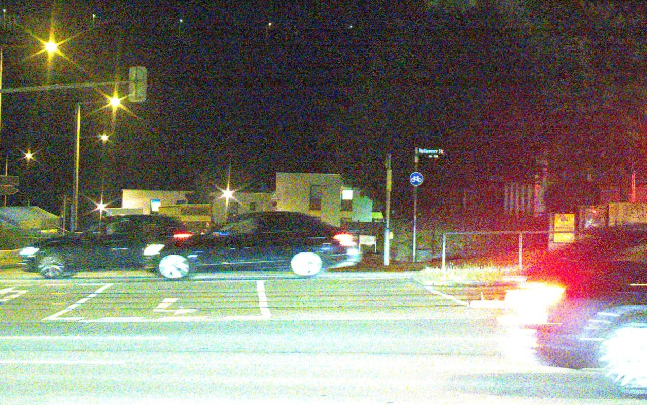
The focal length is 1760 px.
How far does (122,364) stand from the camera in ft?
56.3

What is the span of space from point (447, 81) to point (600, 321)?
144 feet

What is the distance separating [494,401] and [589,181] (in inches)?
1892

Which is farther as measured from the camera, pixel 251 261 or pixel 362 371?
pixel 251 261

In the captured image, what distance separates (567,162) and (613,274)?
37.6m

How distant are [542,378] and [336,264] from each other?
72.2ft

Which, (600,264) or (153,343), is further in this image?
(153,343)

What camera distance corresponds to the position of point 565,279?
14.6 metres

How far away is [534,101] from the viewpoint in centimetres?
5859

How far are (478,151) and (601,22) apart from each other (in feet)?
24.9

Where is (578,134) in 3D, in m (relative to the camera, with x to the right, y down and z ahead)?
(7.56, -1.99, 52.16)

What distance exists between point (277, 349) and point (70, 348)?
88.2 inches

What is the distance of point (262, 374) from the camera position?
16.3 meters

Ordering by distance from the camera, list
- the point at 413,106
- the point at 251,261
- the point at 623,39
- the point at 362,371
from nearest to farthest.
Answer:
the point at 362,371 → the point at 251,261 → the point at 623,39 → the point at 413,106

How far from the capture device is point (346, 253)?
3652 cm

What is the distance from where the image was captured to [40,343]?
64.4ft

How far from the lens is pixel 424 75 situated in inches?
2314

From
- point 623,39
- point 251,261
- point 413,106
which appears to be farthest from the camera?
point 413,106

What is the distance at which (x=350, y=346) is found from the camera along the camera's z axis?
63.5 feet

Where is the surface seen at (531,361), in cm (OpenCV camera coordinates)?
(175, 132, 1474)

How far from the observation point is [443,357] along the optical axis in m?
18.2

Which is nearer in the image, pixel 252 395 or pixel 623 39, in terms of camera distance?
pixel 252 395

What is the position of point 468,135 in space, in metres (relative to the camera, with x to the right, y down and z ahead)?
(4.79, -2.20, 58.04)
